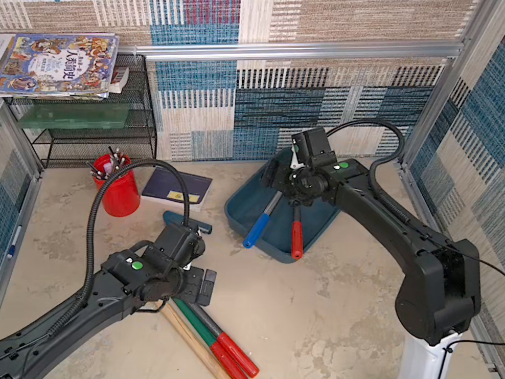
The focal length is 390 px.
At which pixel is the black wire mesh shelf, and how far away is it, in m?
(139, 132), 1.170 m
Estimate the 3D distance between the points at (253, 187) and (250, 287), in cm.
29.7
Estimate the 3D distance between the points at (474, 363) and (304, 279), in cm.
39.7
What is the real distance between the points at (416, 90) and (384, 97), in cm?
8.4
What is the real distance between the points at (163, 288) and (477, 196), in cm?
83.9
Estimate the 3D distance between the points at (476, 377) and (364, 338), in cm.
24.6
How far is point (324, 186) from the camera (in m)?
0.667
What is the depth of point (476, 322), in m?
0.950
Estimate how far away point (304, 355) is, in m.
0.860
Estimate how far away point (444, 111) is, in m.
1.080
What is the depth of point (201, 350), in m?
0.851
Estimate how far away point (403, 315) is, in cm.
55.8
